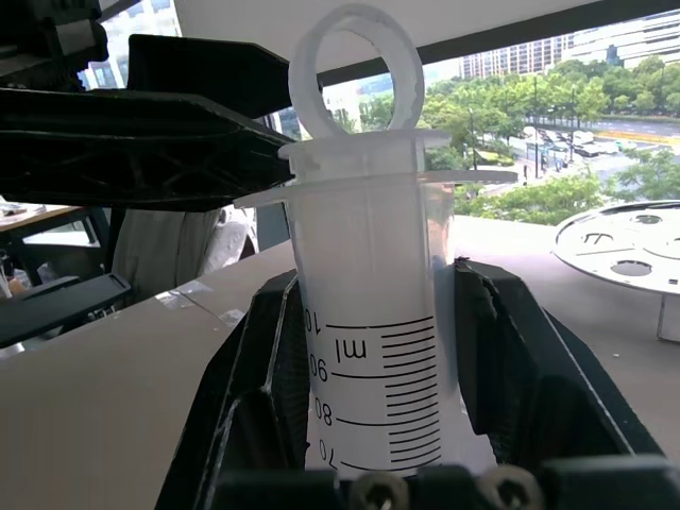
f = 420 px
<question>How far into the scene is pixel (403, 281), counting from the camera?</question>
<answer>8.1 cm</answer>
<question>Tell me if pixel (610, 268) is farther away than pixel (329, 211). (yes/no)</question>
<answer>yes</answer>
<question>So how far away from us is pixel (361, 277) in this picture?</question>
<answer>8.0 cm</answer>
